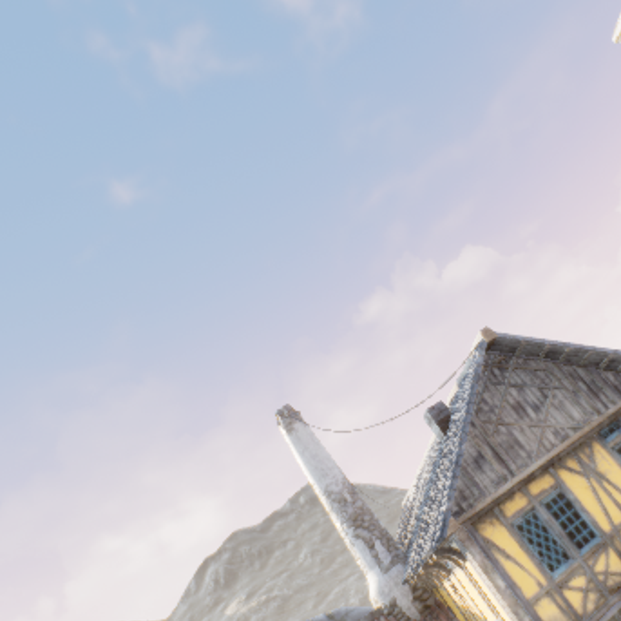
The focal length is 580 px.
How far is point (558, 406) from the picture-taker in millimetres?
11970

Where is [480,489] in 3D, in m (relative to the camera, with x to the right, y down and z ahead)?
(3.47, 3.65, 10.93)

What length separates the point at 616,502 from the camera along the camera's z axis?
35.8 ft

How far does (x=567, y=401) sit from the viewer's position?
1204cm

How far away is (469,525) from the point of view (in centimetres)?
1077

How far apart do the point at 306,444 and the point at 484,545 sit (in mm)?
7353

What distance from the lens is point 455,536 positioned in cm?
1082

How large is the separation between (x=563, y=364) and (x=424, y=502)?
5042 mm

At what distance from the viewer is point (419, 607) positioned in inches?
548

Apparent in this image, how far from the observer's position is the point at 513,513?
1091 centimetres

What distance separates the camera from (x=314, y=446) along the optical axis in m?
17.0

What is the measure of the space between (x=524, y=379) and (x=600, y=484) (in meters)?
2.80

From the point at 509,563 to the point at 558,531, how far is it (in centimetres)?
126

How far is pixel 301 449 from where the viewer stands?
1699 centimetres

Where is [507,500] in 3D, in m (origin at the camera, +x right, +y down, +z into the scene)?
(4.10, 3.96, 11.06)

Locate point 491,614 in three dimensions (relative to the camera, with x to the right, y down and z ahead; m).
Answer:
(3.81, 6.42, 11.02)
